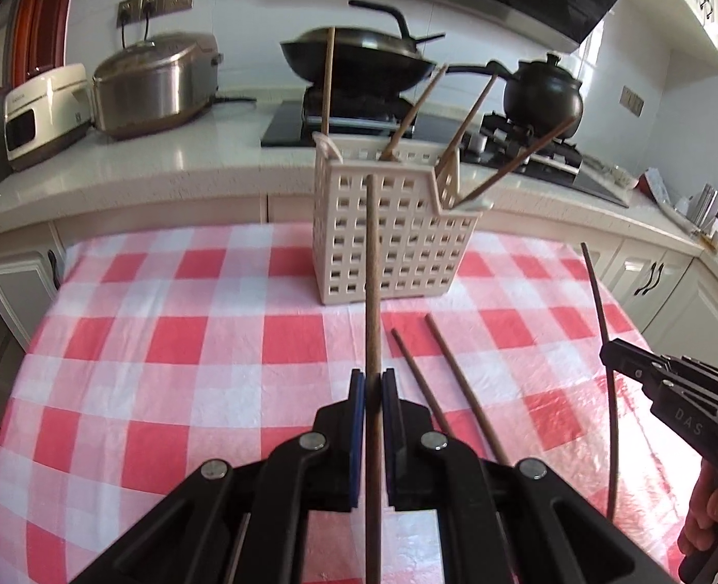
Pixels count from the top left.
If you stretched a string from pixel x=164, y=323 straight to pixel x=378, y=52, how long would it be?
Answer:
19.0 in.
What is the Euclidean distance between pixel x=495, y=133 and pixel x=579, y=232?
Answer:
14.1 in.
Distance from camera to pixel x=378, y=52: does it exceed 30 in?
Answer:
No.
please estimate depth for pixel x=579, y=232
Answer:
19.8 in.
